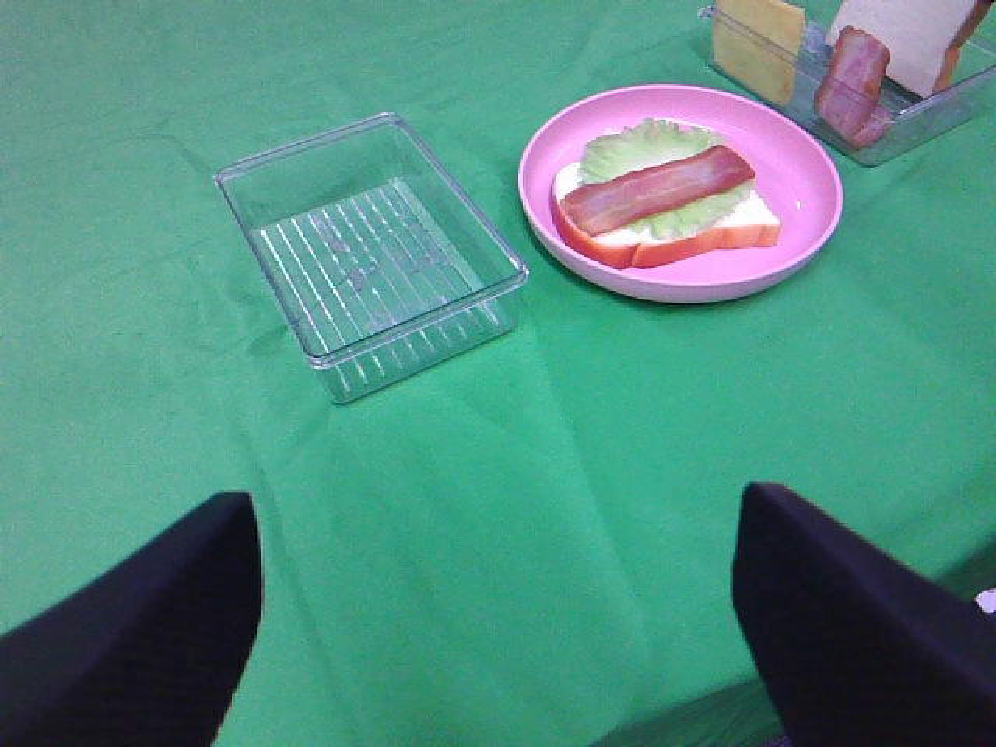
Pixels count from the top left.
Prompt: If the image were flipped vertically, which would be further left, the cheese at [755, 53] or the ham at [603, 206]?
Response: the ham

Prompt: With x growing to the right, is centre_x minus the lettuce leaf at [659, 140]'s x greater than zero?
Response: no

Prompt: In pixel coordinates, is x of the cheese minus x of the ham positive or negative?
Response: positive

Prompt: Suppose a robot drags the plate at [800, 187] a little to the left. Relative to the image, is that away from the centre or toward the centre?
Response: toward the centre

